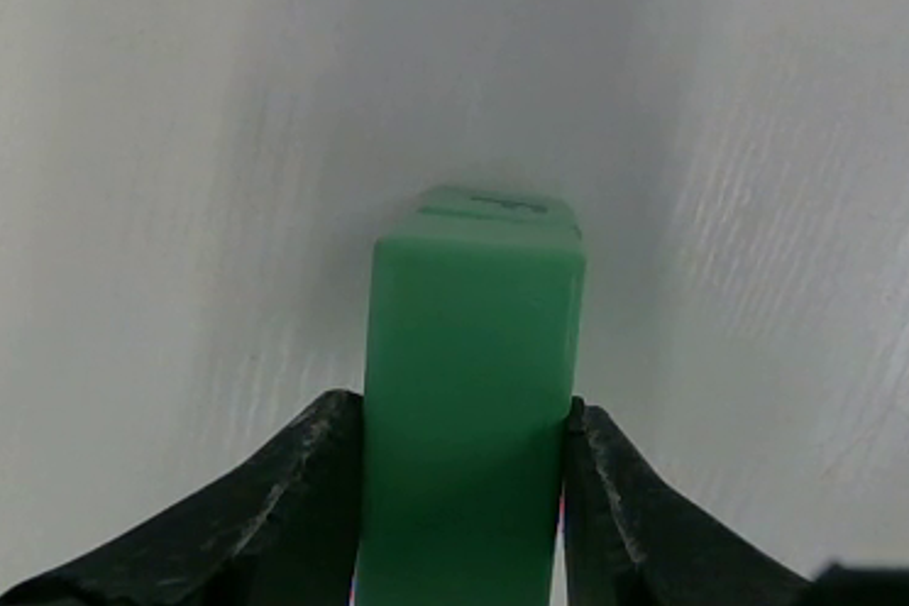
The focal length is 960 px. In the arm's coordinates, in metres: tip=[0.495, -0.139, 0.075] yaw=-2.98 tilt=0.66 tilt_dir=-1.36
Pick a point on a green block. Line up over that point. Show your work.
Green block: pixel (470, 419)
Where the gripper would land: (461, 424)
Gap right in the picture ≈ 0.002 m
Gap up in the picture ≈ 0.005 m
Picture right, in the arm's axes = (cos(yaw), sin(yaw)) = (cos(-2.98), sin(-2.98)) = (-0.987, -0.161)
Picture up, in the arm's axes = (-sin(yaw), cos(yaw)) = (0.161, -0.987)
Move = gap right × picture right + gap up × picture up = 0.002 × (-0.987, -0.161) + 0.005 × (0.161, -0.987) = (-0.001, -0.005) m
New position = tip + move = (0.495, -0.139) + (-0.001, -0.005) = (0.494, -0.144) m
Length of the move = √((-0.001)² + (-0.005)²) = 0.005 m
Lined up already (within 0.02 m)? 0.005 < 0.02, so yes
